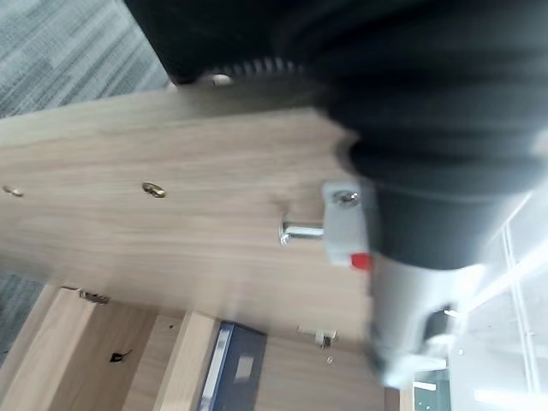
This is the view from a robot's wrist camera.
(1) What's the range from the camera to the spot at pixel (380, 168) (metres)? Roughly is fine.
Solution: 0.06 m
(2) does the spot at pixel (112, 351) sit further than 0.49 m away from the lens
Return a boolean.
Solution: true
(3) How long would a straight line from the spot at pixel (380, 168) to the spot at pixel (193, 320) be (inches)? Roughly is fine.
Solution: 21 in
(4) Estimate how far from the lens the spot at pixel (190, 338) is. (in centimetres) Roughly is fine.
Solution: 51 cm
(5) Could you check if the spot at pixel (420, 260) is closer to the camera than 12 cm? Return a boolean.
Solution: true
